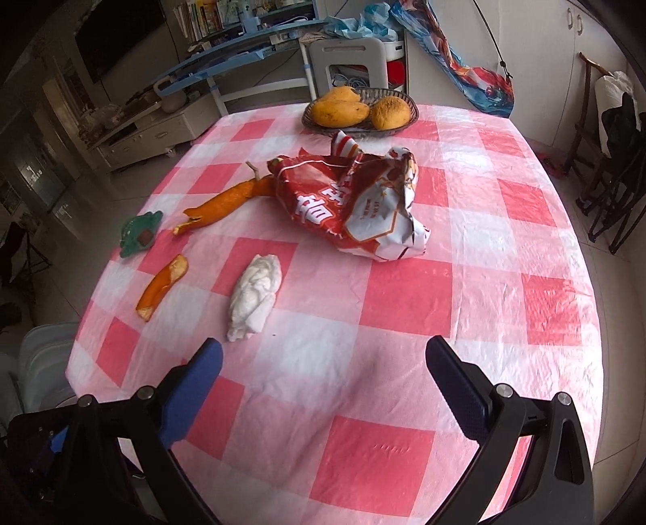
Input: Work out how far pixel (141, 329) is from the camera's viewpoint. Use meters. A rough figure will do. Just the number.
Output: 0.17
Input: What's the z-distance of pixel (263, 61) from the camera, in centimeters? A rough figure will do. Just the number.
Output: 99
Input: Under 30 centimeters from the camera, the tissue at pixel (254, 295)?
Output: Yes.
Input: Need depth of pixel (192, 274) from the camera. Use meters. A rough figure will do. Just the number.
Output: 0.19
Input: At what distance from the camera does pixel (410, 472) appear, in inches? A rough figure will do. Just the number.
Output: 4
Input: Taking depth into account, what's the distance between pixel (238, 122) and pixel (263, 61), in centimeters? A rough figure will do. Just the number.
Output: 116
